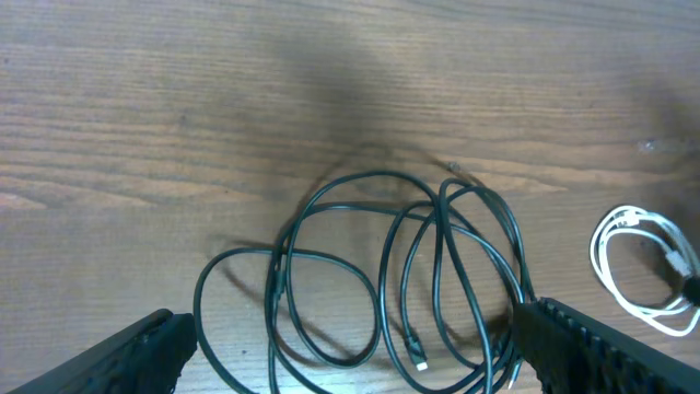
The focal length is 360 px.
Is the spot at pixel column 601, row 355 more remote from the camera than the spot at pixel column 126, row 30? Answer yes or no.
No
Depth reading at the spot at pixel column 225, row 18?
Depth: 32.9 cm.
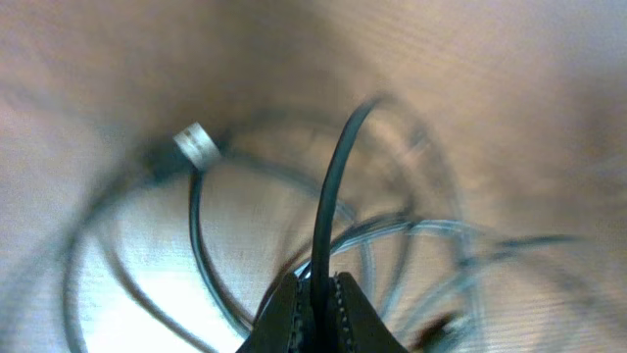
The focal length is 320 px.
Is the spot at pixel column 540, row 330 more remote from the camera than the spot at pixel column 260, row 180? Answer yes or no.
Yes
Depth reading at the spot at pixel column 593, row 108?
Depth: 31.6 cm.
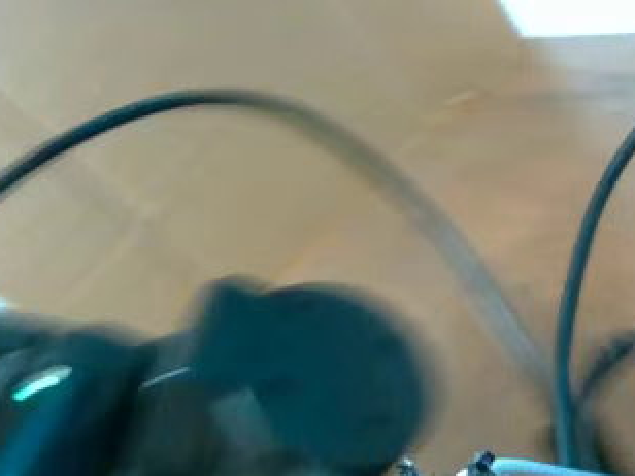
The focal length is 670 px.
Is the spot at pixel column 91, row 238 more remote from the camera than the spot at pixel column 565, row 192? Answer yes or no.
Yes
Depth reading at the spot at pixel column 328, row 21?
Depth: 90.7 cm.
